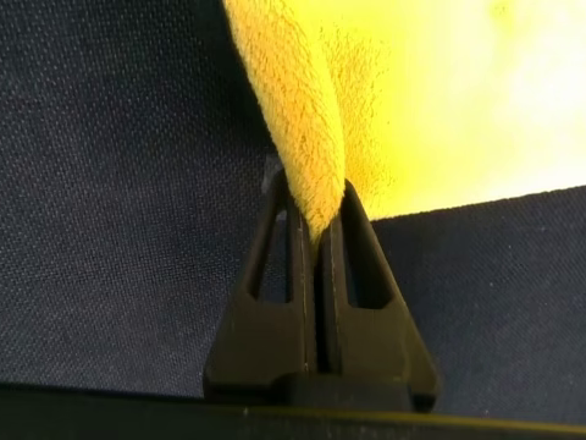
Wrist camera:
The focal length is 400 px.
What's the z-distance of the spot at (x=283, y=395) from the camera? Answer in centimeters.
7.1cm or so.
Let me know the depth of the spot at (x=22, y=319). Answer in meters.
0.124m.
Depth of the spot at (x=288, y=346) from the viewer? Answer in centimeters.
8.1cm, roughly.
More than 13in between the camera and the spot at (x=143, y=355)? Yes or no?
no
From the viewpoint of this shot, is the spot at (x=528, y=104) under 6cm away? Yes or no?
no
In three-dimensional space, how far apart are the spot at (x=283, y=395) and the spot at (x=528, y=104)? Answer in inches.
Roughly 5.3in in a straight line.
